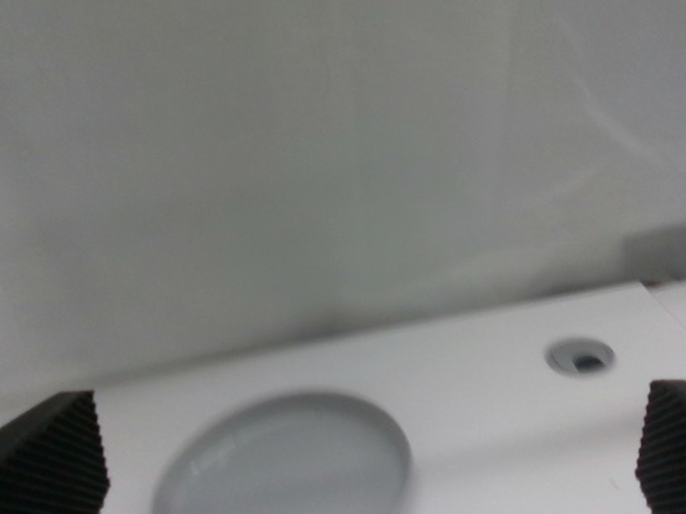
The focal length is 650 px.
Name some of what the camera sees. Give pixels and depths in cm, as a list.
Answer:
- grey bowl (288,459): 49.4 cm

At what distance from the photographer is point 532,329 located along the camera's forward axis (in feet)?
2.01

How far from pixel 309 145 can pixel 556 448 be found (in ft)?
1.06

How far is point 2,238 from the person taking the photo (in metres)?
0.59

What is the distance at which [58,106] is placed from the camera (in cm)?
54.9

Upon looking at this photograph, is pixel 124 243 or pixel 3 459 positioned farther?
pixel 124 243

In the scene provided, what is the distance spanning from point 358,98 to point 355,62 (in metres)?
0.03

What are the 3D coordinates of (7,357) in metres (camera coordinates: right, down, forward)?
(-0.322, 0.097, 0.637)

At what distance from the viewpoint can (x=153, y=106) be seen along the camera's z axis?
22.04 inches

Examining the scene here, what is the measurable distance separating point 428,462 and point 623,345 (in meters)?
0.22

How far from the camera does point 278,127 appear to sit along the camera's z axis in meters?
0.58

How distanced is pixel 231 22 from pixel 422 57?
6.52 inches

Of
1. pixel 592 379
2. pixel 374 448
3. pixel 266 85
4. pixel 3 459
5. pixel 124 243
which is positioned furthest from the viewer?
pixel 124 243

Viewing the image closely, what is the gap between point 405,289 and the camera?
0.67 metres

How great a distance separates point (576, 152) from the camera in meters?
0.64

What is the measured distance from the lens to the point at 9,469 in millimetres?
91

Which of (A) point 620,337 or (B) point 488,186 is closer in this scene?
(A) point 620,337

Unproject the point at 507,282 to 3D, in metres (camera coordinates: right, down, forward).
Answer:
(0.173, 0.026, 0.683)
